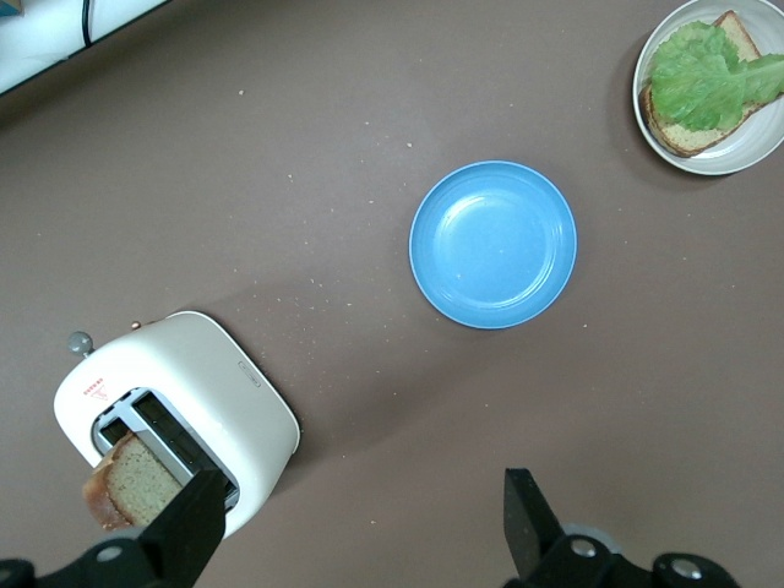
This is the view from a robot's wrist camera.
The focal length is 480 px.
After a left-right flip of the image, is the toaster near 175,382 to the left or right of the green lettuce leaf near 701,82? right
With a horizontal ruler's zero at the left edge of the photo, which has the larger reading, the toaster near 175,382 or the green lettuce leaf near 701,82? the green lettuce leaf
Cropping away the lower part of the picture bit by bit, which of the toaster near 175,382 or the green lettuce leaf near 701,82 is the last to remain? the green lettuce leaf
